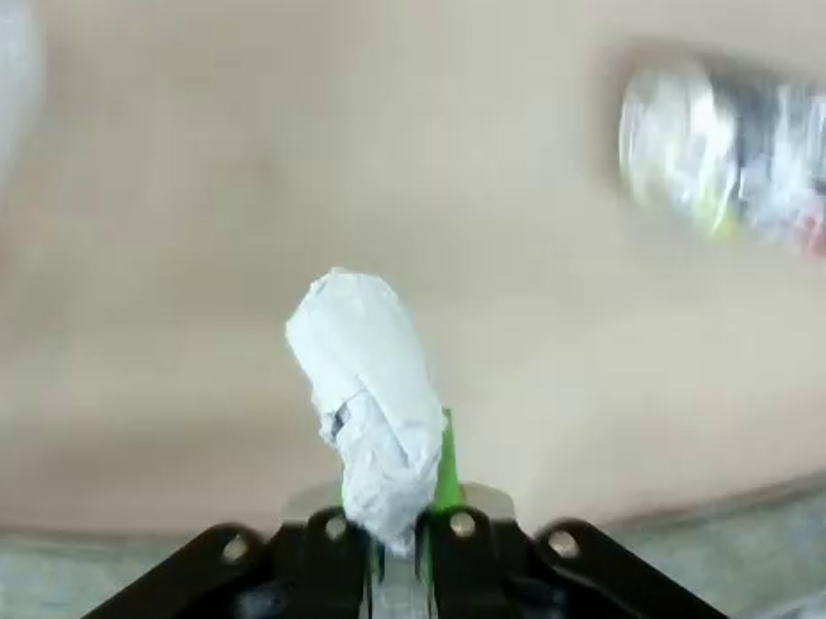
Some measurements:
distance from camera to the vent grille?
I'd need a view that shows the vent grille, and this one doesn't.
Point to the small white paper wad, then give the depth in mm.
(364, 404), 118 millimeters
